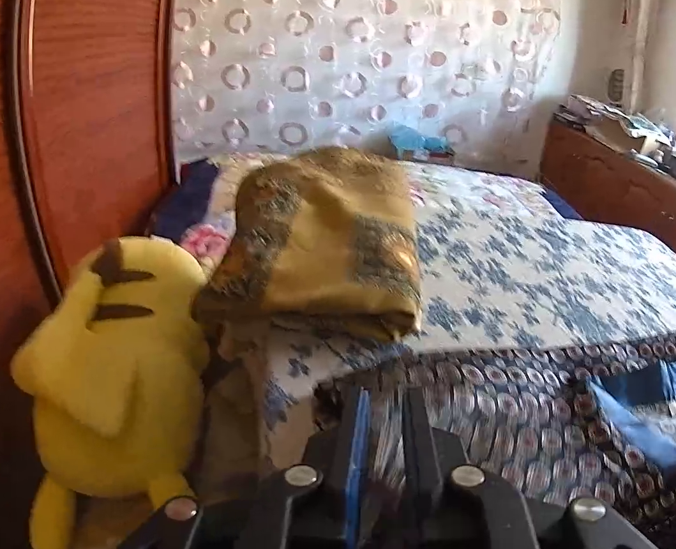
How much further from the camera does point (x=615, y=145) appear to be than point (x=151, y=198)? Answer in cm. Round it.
46
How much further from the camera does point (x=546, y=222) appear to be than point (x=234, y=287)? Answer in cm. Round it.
26
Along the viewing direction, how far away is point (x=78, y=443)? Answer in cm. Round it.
31
